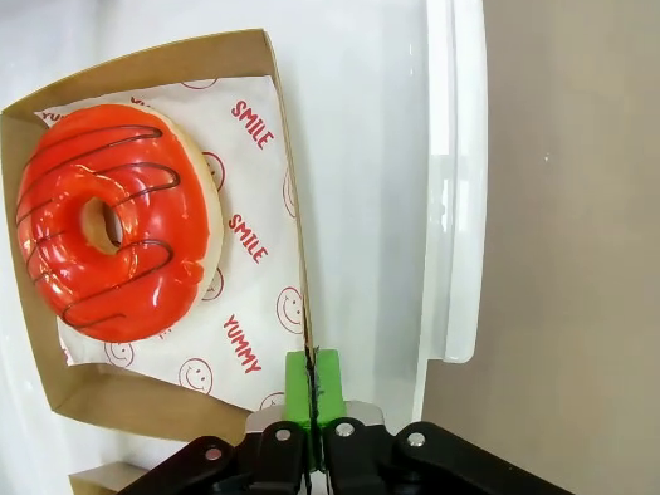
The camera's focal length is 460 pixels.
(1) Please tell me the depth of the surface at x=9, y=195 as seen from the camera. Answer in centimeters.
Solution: around 16.0cm
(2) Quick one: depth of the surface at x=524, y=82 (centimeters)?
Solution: around 15.1cm
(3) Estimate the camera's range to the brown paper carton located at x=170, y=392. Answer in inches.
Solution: around 7.3in
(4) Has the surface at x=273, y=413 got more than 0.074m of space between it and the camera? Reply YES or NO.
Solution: YES
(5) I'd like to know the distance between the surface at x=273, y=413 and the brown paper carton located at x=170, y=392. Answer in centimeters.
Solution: around 9.1cm
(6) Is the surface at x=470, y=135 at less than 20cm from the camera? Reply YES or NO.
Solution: YES
